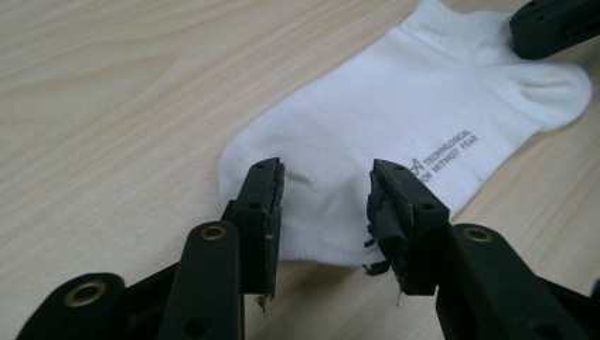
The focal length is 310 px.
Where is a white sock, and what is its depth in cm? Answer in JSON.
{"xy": [436, 102], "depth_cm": 14.3}
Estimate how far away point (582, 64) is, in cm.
17.0
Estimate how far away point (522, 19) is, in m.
0.15
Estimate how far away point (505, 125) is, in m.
0.14
